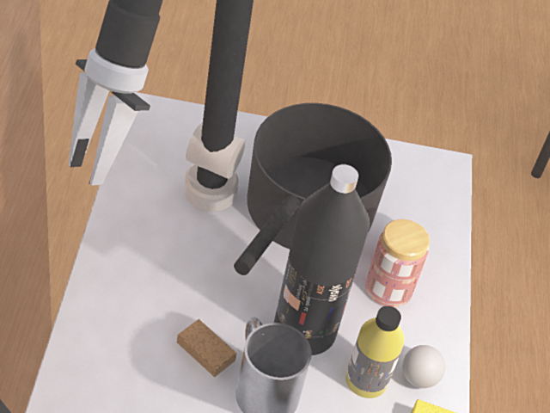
By my estimate, the bottle located at (323, 260) is 1.32 m from the camera.
The distance from the camera to the ball located at (424, 366) comes out to 1.42 m.
Looking through the camera, the pot located at (308, 166) is about 1.70 m away.
The spot at pixel (373, 345) has a depth from the camera of 1.36 m.
